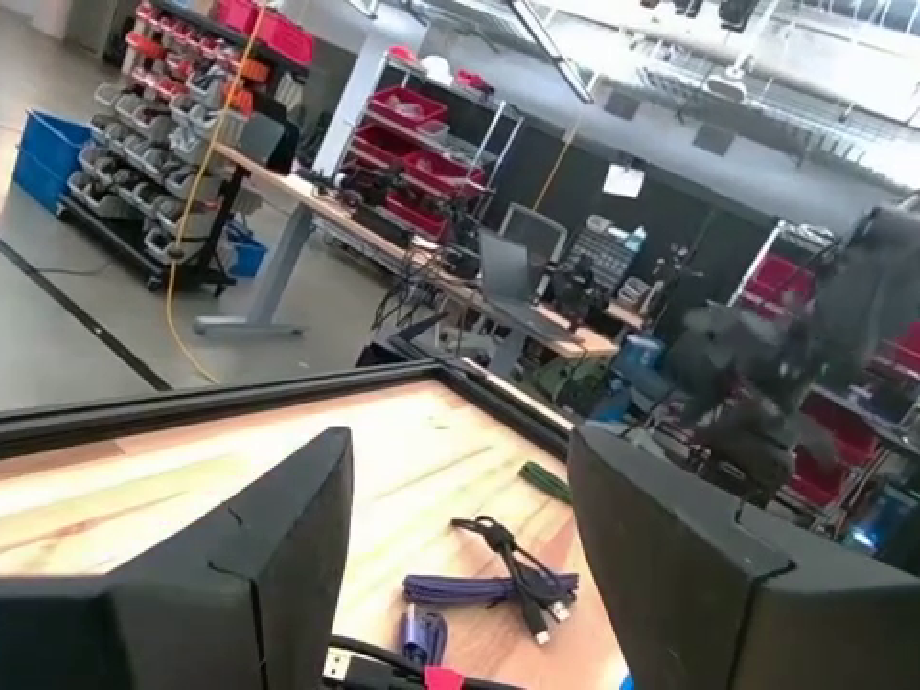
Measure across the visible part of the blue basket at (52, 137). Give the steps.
Real size ~ 47.1 cm
Edges: (35, 198), (61, 120)
Apparent size = sqrt((61 - 35)**2 + (198 - 120)**2) = 82 px
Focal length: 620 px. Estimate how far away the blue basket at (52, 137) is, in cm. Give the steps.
Distance from the camera = focal length * real size / apparent size = 620 * 47.1 / 82 = 356.1 cm
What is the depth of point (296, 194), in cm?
260.5
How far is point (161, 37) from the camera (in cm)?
322.7
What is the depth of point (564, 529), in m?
0.595
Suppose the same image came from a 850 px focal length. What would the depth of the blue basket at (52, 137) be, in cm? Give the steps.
Distance from the camera = focal length * real size / apparent size = 850 * 47.1 / 82 = 488.2 cm
